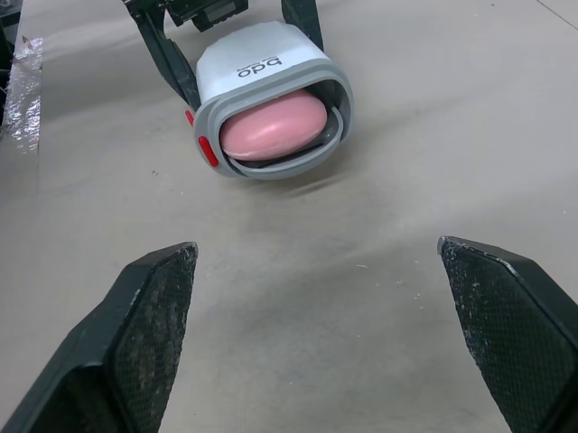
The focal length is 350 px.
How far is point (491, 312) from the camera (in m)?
0.076
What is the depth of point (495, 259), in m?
0.076
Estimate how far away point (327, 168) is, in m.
0.186
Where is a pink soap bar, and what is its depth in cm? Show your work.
Pixel: (277, 126)
Edges: (223, 149), (325, 109)
Size in pixels = √((325 − 223)² + (149 − 109)²) = 110 px
Physical size ≈ 4.7 cm
Depth = focal length × physical size / size in pixels = 350 × 4.7 / 110 = 15.0 cm
